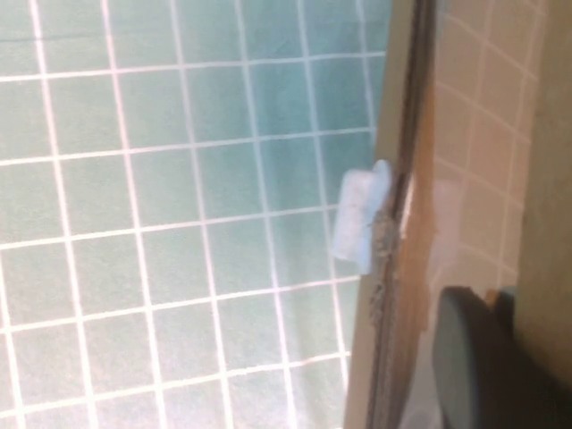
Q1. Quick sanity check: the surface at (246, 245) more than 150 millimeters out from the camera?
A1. yes

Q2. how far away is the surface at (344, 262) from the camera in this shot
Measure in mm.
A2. 354 millimeters

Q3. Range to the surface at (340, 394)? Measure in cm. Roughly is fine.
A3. 35 centimeters

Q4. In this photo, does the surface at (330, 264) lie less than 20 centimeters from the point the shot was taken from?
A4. no

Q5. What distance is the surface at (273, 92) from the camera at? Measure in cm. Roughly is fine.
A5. 35 centimeters

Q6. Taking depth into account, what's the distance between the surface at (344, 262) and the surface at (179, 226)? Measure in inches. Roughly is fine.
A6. 4 inches

